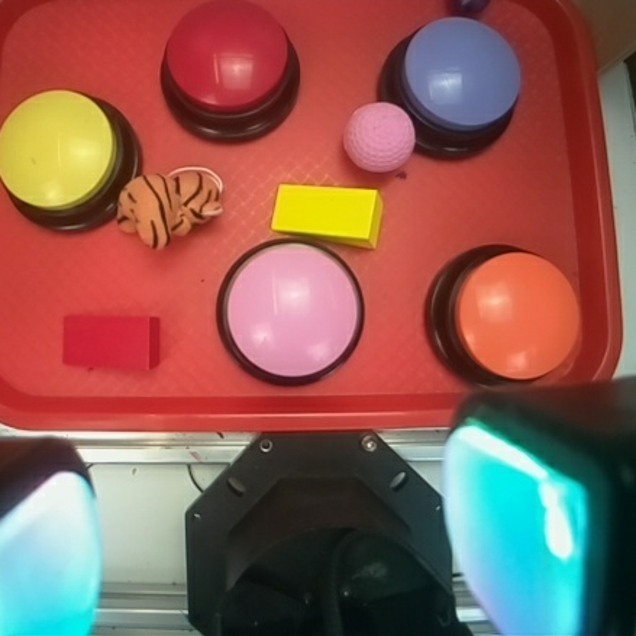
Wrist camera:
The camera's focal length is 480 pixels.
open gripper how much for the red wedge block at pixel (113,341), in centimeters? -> I'd put it at 3.1 cm.
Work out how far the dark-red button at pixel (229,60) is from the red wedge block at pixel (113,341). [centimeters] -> Approximately 17.4 cm.
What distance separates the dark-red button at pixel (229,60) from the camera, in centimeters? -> 26.8 cm or so.
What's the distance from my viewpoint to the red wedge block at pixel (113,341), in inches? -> Close to 10.8 in.
